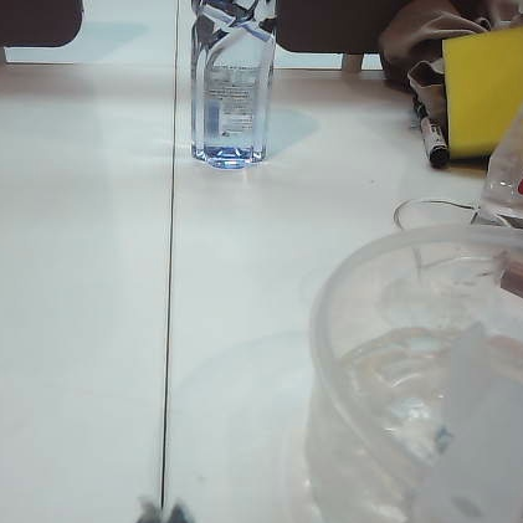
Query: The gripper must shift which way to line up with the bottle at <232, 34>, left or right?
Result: Right!
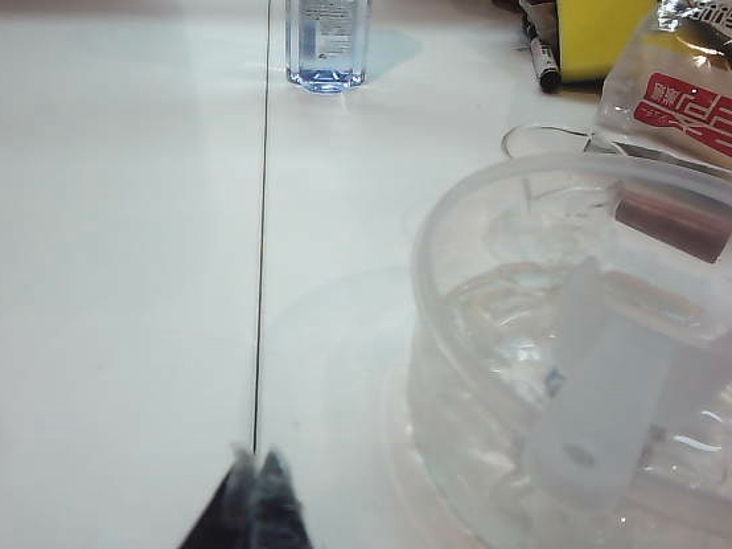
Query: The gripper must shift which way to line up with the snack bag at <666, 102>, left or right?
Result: Right!
